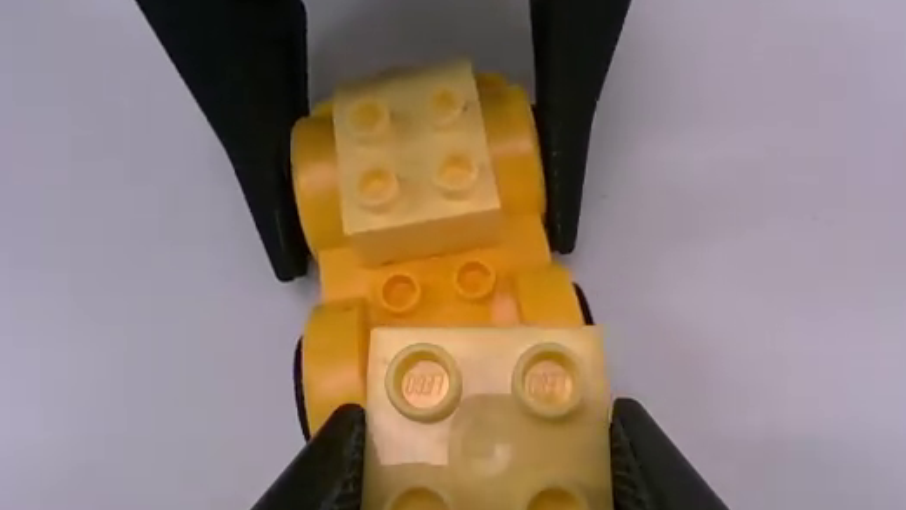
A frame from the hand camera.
[request] open gripper how much for the yellow brick at pixel column 418, row 183? I need it in centimeters. No need to be exact. Reply in plain English.
[reply] 3cm
[request] Please compare the paler yellow block at pixel column 487, row 493 and the yellow brick at pixel column 418, row 183 and say which is nearer to the camera. Reply in plain English.
[reply] Looks like the paler yellow block.
